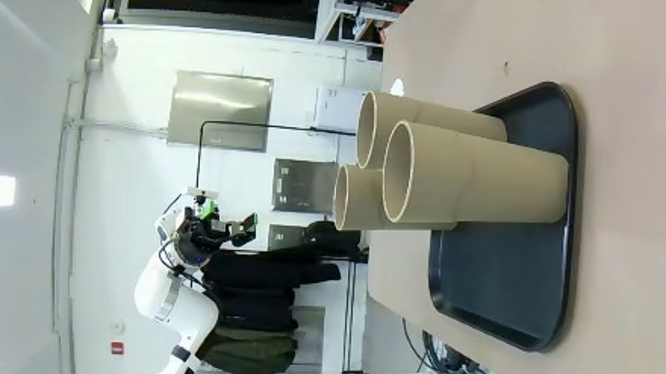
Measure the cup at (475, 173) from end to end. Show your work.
Real size ≈ 16.8 cm
Edges: (383, 173), (566, 173)
Size in the image = 566 - 383 = 183 px
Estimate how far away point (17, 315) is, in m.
2.967
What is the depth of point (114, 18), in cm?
389.3
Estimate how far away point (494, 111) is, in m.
0.620
